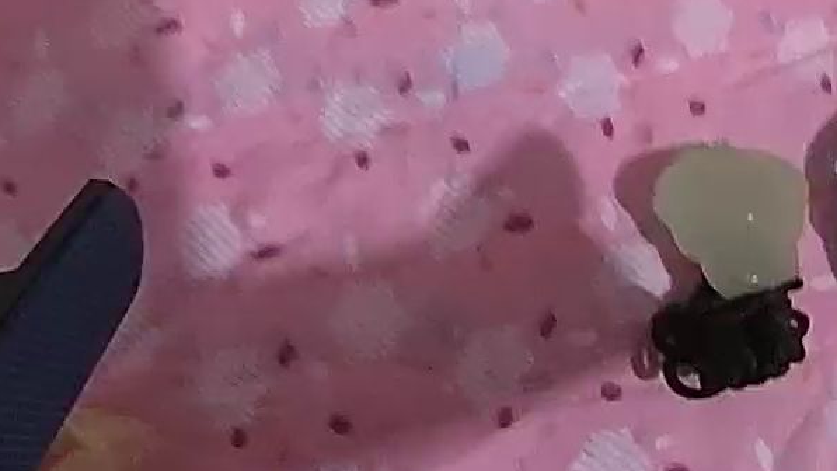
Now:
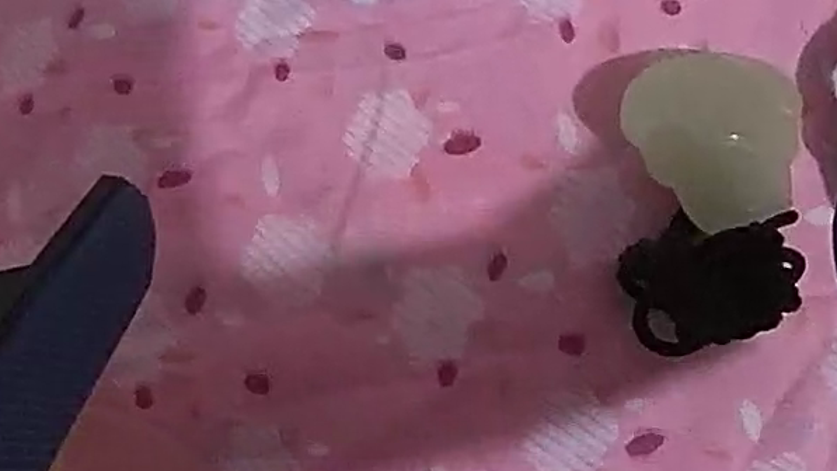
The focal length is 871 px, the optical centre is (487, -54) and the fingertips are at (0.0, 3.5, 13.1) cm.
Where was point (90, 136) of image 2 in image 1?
[191, 214]
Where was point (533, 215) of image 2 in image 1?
[579, 283]
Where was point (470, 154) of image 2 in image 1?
[525, 232]
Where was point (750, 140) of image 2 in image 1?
[764, 220]
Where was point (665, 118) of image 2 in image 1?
[691, 201]
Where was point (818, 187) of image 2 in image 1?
[821, 259]
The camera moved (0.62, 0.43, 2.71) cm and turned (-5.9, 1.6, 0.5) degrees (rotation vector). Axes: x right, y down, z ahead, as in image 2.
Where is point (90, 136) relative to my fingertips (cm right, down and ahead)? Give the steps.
Same point in image 1: (191, 214)
Lens distortion: too large to triangulate
Estimated depth: about 14.4 cm
Right of the camera: about -7.2 cm
Down from the camera: about 3.5 cm
Offset = (right, down, depth) - fingertips = (-7.2, 3.5, 14.4) - (0.0, 3.5, 13.1) = (-7.2, 0.0, 1.3) cm
Between the fingers? no
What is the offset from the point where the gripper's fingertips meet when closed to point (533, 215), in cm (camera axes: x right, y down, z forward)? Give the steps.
Same point in image 1: (579, 283)
Lens distortion: too large to triangulate
Estimated depth: about 14.0 cm
Right of the camera: about 0.8 cm
Down from the camera: about 4.5 cm
Offset = (right, down, depth) - fingertips = (0.8, 4.5, 14.0) - (0.0, 3.5, 13.1) = (0.8, 1.0, 0.9) cm
Between the fingers? maybe
